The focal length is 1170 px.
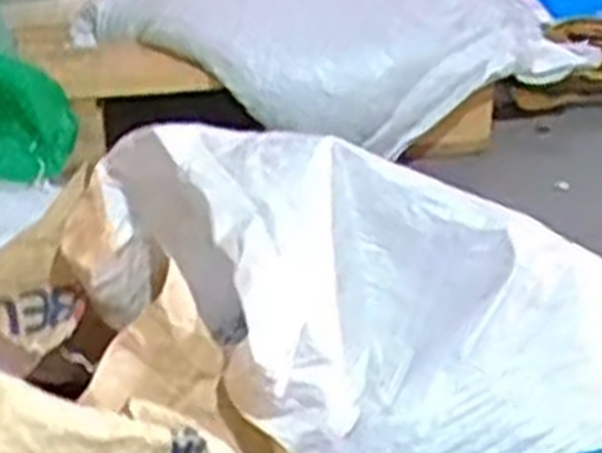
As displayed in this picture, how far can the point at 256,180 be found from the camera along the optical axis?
2.733 ft

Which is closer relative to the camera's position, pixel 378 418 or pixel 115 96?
pixel 378 418

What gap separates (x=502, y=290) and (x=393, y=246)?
0.272 ft

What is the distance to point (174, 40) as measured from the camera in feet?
4.277

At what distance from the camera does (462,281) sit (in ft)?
2.814

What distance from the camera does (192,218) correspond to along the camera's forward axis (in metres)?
0.916

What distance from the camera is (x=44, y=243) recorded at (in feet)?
2.330

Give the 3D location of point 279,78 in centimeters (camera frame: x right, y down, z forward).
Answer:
(-2.3, -16.0, 127.1)

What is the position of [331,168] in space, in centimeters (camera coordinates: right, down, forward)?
(2.2, -4.3, 86.5)

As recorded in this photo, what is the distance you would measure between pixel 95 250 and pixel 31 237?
41 millimetres

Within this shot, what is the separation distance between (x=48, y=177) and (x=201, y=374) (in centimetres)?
45.6

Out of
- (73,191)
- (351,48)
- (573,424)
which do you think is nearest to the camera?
(73,191)

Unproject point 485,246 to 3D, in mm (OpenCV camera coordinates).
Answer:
(133, 14, 860)

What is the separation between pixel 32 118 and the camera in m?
1.136

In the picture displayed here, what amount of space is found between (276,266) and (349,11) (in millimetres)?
540

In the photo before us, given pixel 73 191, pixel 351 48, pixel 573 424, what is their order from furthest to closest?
1. pixel 351 48
2. pixel 573 424
3. pixel 73 191

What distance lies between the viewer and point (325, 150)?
0.863 meters

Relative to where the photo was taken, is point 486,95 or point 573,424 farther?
point 486,95

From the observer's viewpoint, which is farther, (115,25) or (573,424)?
(115,25)

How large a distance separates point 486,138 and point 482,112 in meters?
0.036

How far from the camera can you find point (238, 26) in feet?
4.174

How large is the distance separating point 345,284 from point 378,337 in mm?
45

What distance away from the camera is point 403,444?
812 mm
